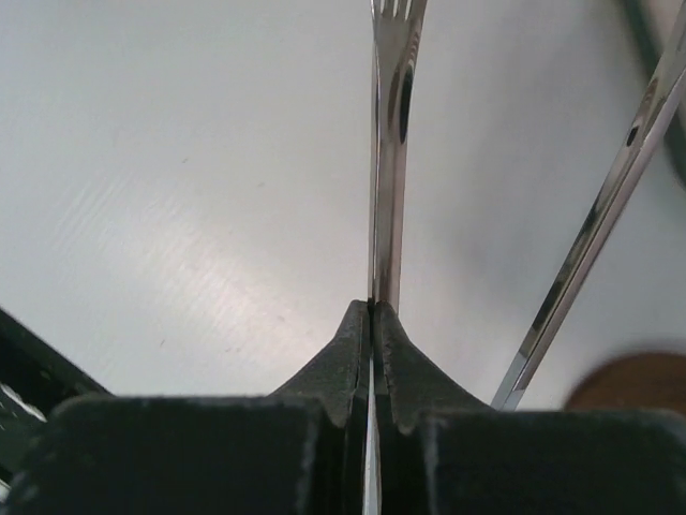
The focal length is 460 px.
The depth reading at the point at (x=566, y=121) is 8 in.
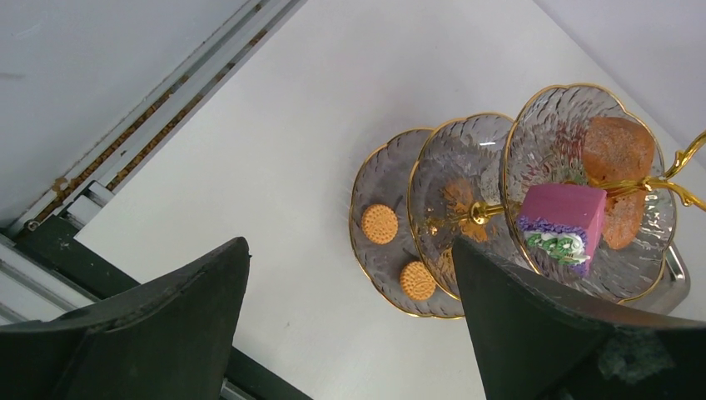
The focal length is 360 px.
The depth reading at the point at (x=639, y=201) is 10 in.
